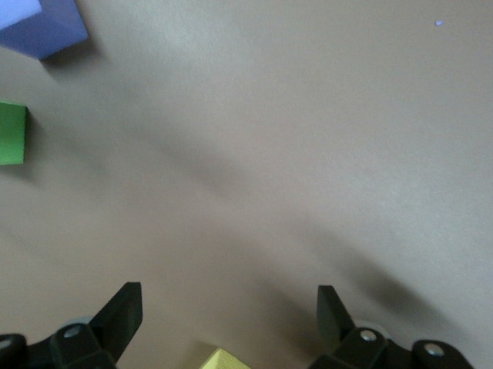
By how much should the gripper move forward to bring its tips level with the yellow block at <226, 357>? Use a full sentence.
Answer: The along-axis distance from the fingertips to the yellow block at <226, 357> works out to 15.3 cm.
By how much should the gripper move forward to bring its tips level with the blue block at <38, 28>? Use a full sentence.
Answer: The along-axis distance from the fingertips to the blue block at <38, 28> works out to 11.0 cm.
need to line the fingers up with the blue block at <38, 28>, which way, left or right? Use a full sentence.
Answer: Aligning the TCP with the blue block at <38, 28> requires a shift to the left.
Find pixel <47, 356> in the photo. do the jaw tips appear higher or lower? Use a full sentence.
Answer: In the photo, the jaw tips appear higher than pixel <47, 356>.
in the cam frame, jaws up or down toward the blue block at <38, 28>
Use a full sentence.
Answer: To point right at the blue block at <38, 28>, the image-frame shift for the gripper is up.
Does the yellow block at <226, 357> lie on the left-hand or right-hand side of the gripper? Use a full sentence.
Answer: To center on the yellow block at <226, 357>, the arm must translate left.
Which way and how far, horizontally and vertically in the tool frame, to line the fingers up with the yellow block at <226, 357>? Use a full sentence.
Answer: The sideways and vertical offset from the gripper's axis to the yellow block at <226, 357> is 1.4 cm to the left and 14.1 cm down.
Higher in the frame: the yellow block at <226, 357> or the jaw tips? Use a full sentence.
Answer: In the frame, the jaw tips appear higher than the yellow block at <226, 357>.
